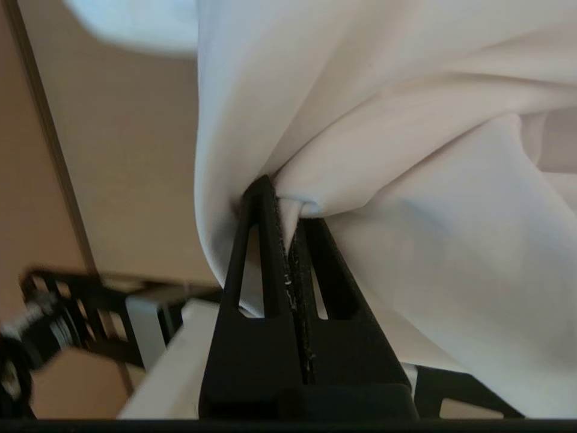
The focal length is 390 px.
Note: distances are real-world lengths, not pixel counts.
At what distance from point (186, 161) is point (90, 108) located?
0.358 meters

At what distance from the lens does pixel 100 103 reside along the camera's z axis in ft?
3.698

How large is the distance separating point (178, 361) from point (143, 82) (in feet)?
2.833

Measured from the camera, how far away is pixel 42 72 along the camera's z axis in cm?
113.5

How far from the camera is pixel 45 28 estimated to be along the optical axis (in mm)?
1042

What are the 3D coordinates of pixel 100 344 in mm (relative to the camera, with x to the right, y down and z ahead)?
(-304, 207, 597)

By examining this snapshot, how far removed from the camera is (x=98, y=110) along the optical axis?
1.144m

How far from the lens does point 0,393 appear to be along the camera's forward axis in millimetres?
471

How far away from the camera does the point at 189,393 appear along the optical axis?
37.8cm

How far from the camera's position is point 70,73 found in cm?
110.1

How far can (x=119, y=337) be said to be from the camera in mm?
570

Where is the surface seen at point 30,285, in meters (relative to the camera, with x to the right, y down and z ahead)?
(-0.425, 0.115, 0.598)

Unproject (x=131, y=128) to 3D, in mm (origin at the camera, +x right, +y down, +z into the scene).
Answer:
(-477, -265, 1135)

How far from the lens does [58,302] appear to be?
1.890 ft
